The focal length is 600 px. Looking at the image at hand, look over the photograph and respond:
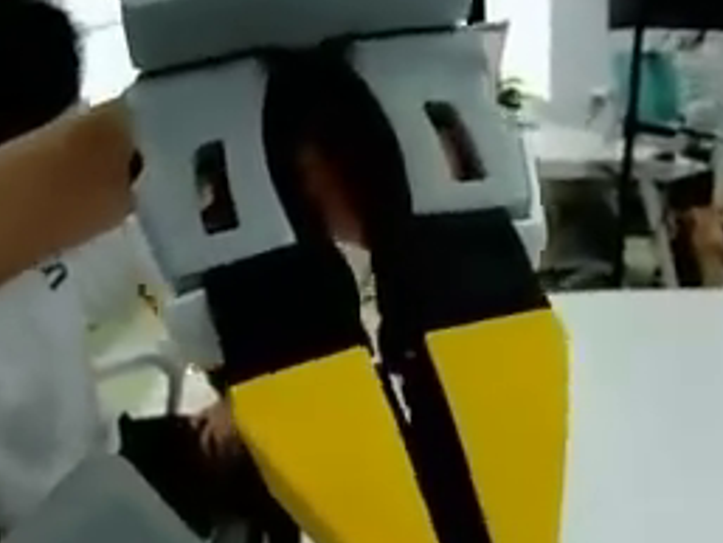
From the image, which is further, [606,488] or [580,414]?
[580,414]

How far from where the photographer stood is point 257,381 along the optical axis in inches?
3.26

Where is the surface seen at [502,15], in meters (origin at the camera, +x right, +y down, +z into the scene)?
(0.934, -2.016, 4.214)

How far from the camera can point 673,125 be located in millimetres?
1631

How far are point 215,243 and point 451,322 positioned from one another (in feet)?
0.14

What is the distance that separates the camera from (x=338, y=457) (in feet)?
0.24

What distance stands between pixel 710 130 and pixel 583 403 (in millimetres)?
1532

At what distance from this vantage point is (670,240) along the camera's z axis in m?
2.15

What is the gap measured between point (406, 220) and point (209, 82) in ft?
0.19

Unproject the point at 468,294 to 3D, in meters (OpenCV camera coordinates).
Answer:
(0.016, 0.003, 0.090)

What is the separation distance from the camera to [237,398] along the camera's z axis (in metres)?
0.08

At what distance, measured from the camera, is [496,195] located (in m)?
0.10

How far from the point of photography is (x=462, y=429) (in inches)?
2.98

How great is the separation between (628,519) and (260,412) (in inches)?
13.99

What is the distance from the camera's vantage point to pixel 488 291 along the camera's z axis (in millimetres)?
90

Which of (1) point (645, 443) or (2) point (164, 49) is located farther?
(1) point (645, 443)

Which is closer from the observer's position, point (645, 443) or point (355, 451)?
point (355, 451)

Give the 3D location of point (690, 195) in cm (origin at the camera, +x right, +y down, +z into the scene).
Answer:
(127.8, -36.9, 213.4)

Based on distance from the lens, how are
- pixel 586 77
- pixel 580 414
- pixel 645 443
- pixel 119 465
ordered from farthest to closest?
pixel 586 77 → pixel 580 414 → pixel 645 443 → pixel 119 465

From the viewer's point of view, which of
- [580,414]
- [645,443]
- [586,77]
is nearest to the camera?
[645,443]

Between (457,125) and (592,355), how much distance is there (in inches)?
20.39

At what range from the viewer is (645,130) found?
1718 millimetres

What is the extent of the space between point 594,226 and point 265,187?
2.57m
